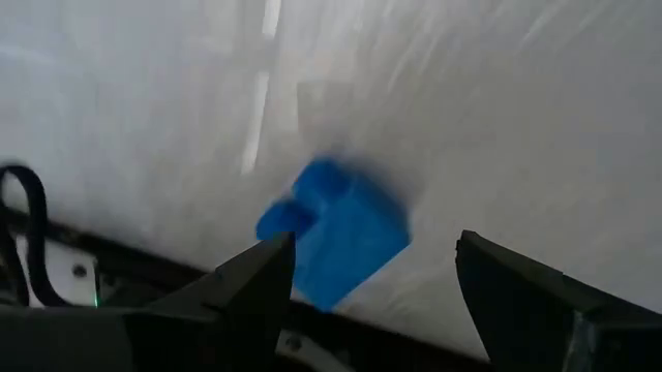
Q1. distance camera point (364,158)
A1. approximately 17.6 centimetres

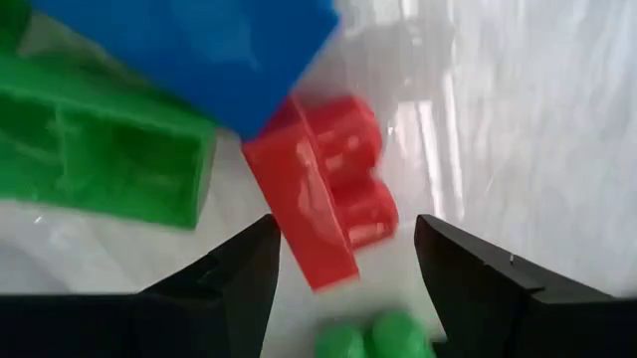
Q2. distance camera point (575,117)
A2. approximately 12.3 centimetres

